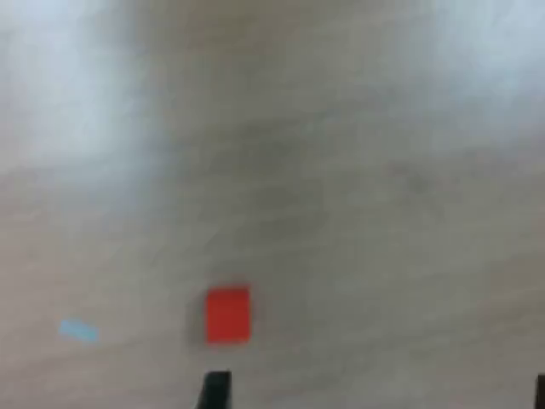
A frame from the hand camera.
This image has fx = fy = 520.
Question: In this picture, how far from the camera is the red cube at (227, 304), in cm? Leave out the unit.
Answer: 30.0

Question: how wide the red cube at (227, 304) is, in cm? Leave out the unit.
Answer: 2.4

